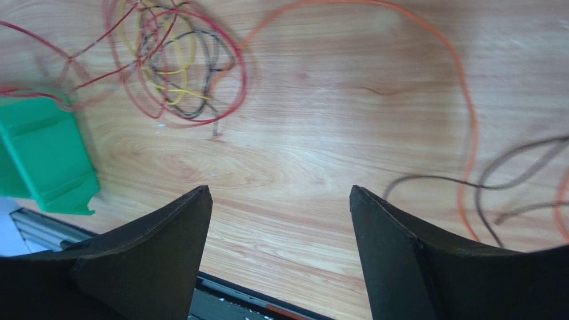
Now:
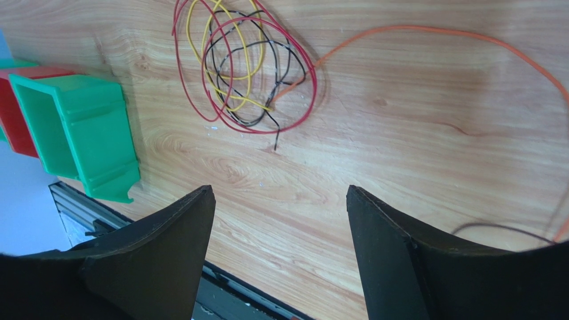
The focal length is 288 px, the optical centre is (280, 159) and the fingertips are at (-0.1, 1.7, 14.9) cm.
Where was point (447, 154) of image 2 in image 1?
[369, 116]
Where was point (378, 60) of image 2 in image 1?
[294, 36]
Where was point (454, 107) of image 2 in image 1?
[366, 70]
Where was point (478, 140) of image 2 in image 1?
[391, 98]
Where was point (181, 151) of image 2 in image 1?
[134, 154]
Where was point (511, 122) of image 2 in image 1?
[413, 77]
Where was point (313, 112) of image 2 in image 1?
[246, 94]
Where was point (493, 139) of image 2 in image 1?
[403, 96]
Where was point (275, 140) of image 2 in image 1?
[218, 127]
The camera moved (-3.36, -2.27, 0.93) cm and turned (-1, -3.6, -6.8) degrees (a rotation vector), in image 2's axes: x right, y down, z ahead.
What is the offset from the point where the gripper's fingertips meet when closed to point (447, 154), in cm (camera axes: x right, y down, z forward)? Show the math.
In image 1: (369, 116)
Lens distortion: small
Without the rotation = (369, 116) rotated by (1, 3.6, 6.8) degrees = (394, 122)
Disparity in x = 394 - 447 = -53 px
Pixels from centre = 394 - 280 = 114 px
Depth = (focal length · move right - pixels from centre · move ahead) / disparity = (288 · (-3.36) - 114 · 0.93) / (-53) = (-967.68 - 106.02) / (-53) = -1073.7 / (-53) = 20.3 cm
Right of the camera = (x - centre x) · depth / focal length = (447 - 280) · 20.3 / 288 = 11.8 cm
Down from the camera = (y - centre y) · depth / focal length = (154 - 159) · 20.3 / 288 = -0.4 cm
From the fingertips = (right, down, depth) - fingertips = (11.8, -0.4, 20.3) - (-0.1, 1.7, 14.9) = (11.9, -2.1, 5.4) cm
If I closed now, would that point be between the fingertips? no
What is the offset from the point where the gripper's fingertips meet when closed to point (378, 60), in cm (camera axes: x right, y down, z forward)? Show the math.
In image 1: (294, 36)
Lens distortion: small
Without the rotation = (294, 36) rotated by (1, 3.6, 6.8) degrees = (327, 33)
Disparity in x = 327 - 378 = -51 px
Pixels from centre = 327 - 280 = 47 px
Depth = (focal length · move right - pixels from centre · move ahead) / disparity = (288 · (-3.36) - 47 · 0.93) / (-51) = (-967.68 - 43.71) / (-51) = -1011.39 / (-51) = 19.8 cm
Right of the camera = (x - centre x) · depth / focal length = (378 - 280) · 19.8 / 288 = 6.7 cm
Down from the camera = (y - centre y) · depth / focal length = (60 - 159) · 19.8 / 288 = -6.8 cm
From the fingertips = (right, down, depth) - fingertips = (6.7, -6.8, 19.8) - (-0.1, 1.7, 14.9) = (6.8, -8.5, 4.9) cm
If I closed now, would that point be between the fingertips? no
